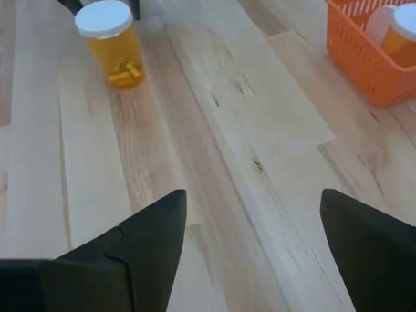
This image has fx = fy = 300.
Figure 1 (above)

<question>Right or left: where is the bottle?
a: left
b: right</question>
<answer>a</answer>
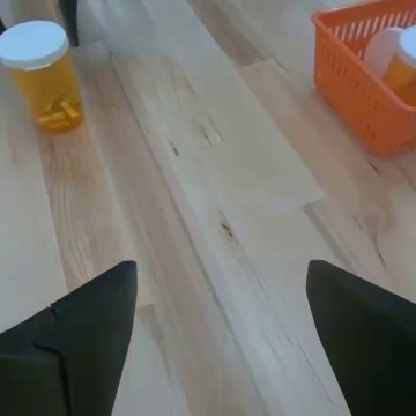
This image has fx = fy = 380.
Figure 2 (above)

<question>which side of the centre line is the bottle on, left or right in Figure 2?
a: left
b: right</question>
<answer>a</answer>
